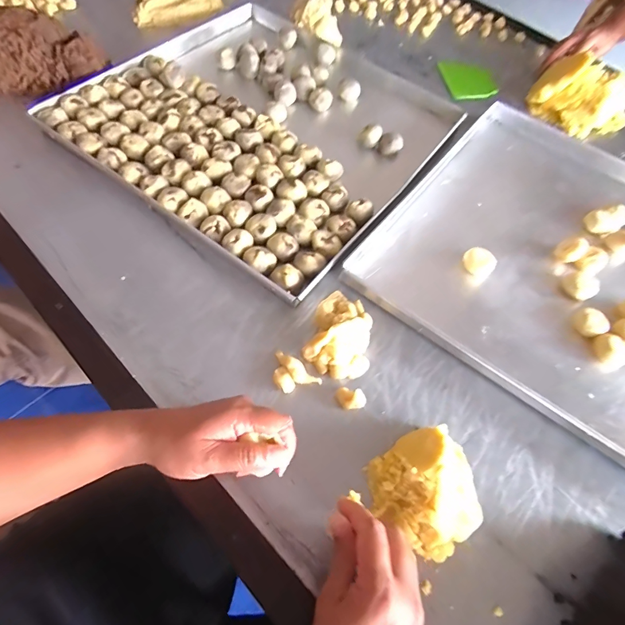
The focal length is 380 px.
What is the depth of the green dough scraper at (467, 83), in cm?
78.7
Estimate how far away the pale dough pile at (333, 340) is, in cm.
44.8
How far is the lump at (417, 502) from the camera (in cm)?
36.7
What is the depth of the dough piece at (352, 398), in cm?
42.4
